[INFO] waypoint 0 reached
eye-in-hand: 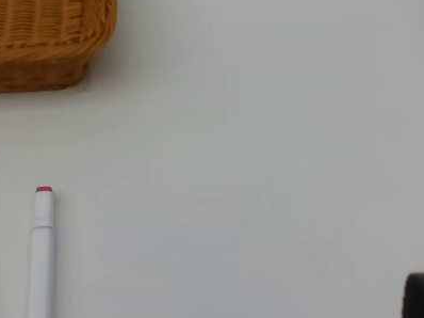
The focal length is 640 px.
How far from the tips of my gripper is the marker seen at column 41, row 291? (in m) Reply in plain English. approx 0.306 m
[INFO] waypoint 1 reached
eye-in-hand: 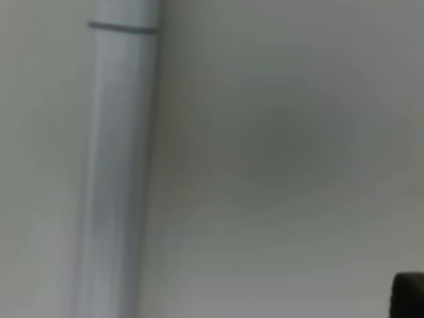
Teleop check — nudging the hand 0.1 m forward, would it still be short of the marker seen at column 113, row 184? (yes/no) No
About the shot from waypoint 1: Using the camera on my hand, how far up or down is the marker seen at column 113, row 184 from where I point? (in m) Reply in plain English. 0.005 m up.
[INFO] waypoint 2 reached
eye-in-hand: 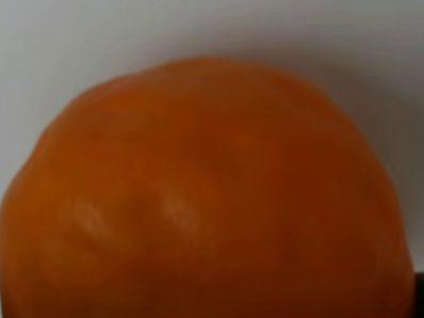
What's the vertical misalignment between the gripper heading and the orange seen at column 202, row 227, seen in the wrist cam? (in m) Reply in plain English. About 0.031 m up.
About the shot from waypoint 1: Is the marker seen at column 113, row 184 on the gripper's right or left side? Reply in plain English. That's left.
